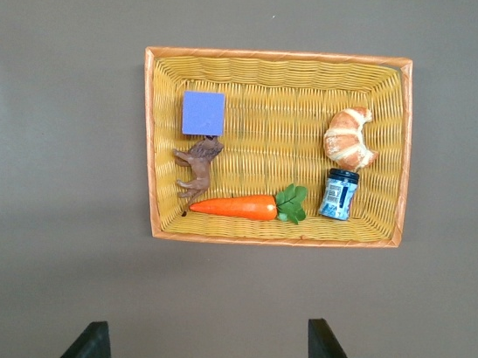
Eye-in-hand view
In photo terms, if a rope tied to the croissant is pulled leftwards, does the croissant move toward the centre or away from the centre?

toward the centre

Scanning sideways across the image, starting from which edge, left or right, would the croissant turn up sooner?

right

